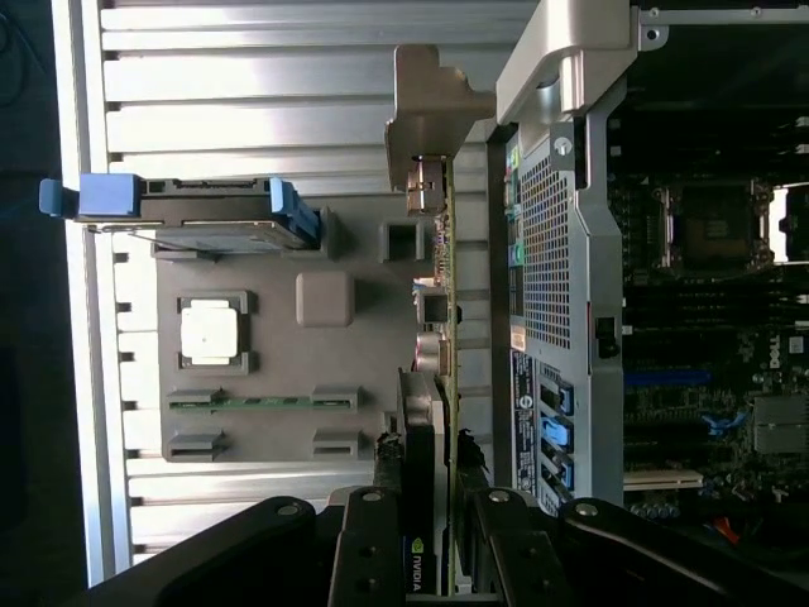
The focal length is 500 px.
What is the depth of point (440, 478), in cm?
13.3
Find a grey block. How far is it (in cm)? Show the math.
Position in the image: (324, 294)
Edges: (296, 299), (353, 299)
Apparent size = 353 - 296 = 57 px
Physical size ≈ 2.9 cm
Distance = focal length × physical size / apparent size = 500 × 2.9 / 57 = 25.4 cm
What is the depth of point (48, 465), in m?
1.265
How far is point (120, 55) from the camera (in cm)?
39.6
